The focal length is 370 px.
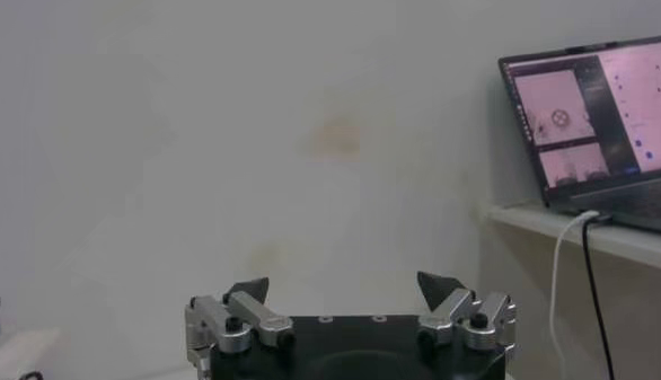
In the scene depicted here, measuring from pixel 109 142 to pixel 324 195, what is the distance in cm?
32.7

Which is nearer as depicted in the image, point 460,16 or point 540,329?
point 460,16

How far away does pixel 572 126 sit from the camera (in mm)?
607

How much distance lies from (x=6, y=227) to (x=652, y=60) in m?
1.086

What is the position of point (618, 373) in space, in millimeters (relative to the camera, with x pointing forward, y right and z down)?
(724, 567, 362)

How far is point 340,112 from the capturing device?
598 millimetres

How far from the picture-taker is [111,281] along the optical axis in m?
0.548

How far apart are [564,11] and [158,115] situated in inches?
28.18

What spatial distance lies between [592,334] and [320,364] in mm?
805

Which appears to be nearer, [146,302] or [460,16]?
[146,302]

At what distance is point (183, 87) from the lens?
547 millimetres

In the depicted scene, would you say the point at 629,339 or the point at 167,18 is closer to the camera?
the point at 167,18

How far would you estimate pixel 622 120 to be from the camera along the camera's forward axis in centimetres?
62.4

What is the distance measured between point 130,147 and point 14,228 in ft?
0.655

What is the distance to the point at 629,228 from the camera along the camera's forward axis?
17.09 inches

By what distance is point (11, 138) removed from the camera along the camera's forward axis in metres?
0.508

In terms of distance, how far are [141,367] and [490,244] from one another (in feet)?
2.020

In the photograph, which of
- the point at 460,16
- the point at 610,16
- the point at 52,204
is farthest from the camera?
the point at 610,16

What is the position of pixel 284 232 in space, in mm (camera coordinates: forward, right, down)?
(594, -73, 69)

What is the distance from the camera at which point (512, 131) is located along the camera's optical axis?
26.13 inches

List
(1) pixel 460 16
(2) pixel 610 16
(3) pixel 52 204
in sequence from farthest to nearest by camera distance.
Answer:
(2) pixel 610 16 > (1) pixel 460 16 > (3) pixel 52 204

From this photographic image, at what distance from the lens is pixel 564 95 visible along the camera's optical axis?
62.0cm

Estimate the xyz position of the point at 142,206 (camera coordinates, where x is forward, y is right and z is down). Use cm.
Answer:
(54.9, -28.0, 2.5)
